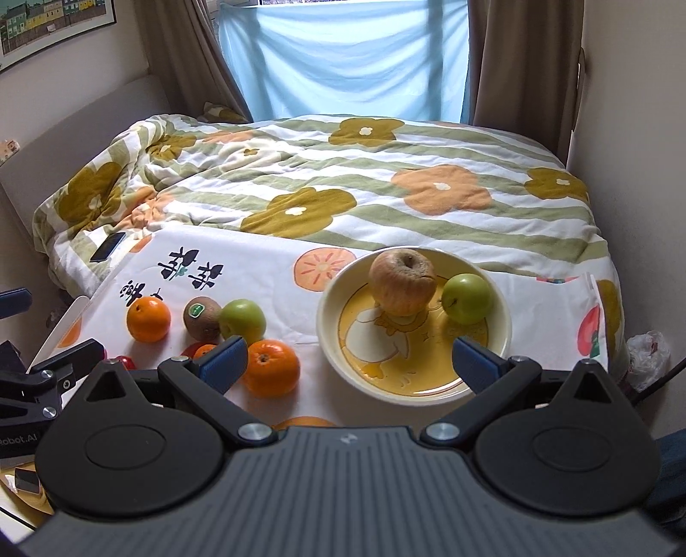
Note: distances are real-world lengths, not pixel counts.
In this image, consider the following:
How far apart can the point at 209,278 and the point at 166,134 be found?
4.140ft

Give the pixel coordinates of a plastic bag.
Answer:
[648,349]

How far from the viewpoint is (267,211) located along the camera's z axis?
2.872ft

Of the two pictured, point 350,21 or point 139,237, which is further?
point 350,21

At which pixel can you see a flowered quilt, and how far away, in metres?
[385,201], 0.832 metres

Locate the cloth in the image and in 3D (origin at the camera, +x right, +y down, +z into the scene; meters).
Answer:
(257, 266), at (-0.124, 0.002, 0.435)

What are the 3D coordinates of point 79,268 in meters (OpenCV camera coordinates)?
(-0.830, 0.012, 0.734)

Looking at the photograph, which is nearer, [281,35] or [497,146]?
[497,146]

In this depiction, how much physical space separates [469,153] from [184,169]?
1.065 m

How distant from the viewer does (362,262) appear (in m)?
0.376

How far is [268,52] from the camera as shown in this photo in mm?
1394

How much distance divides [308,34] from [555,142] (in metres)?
1.312

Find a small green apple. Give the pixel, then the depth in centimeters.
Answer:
[466, 297], 30.6 centimeters

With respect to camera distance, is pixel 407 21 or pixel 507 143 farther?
pixel 407 21

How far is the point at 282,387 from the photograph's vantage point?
27.8cm

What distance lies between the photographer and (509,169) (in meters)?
0.930

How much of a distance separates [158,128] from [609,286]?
166.1cm

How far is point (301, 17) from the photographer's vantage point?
1.234m

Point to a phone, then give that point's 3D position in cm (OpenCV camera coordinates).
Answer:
[108,247], at (-76.3, -5.5, 81.4)

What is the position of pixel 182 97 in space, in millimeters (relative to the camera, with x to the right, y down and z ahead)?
(-984, -999, 1533)

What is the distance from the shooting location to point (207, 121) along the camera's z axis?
1587 mm

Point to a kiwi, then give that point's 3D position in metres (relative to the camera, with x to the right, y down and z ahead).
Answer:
(202,317), at (-0.162, 0.059, 0.328)

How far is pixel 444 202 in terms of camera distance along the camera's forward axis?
819mm
